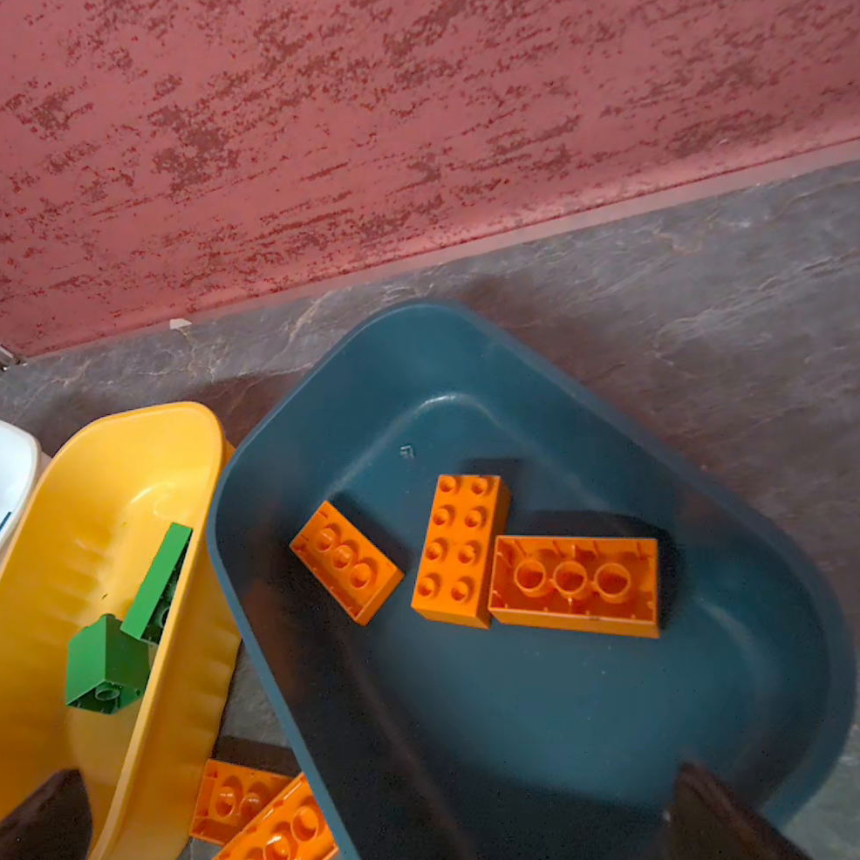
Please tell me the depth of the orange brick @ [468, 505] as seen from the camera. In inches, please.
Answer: Approx. 10.8 inches.
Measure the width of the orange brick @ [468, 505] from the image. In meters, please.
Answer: Approx. 0.030 meters.
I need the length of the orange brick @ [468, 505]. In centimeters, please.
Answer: Approx. 6.5 centimeters.
